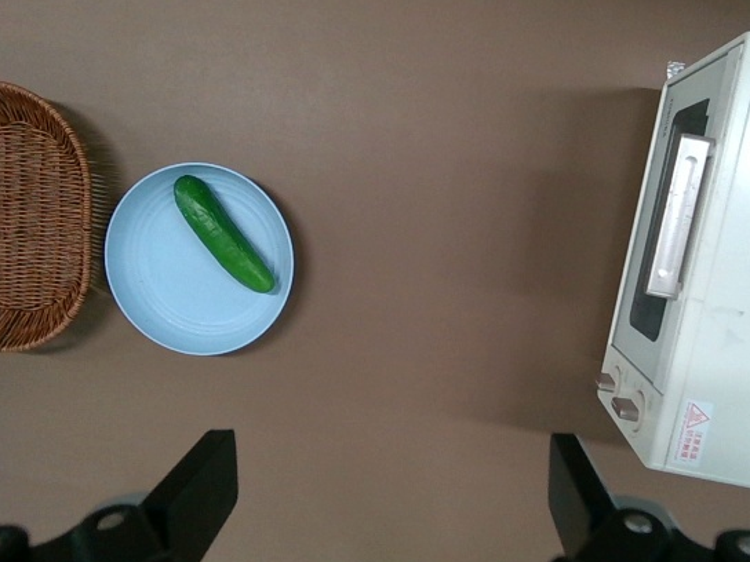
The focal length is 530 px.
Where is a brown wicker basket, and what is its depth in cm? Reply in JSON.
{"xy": [39, 174], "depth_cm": 63.8}
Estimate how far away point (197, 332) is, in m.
0.65
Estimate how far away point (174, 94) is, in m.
0.63
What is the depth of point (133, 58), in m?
0.62
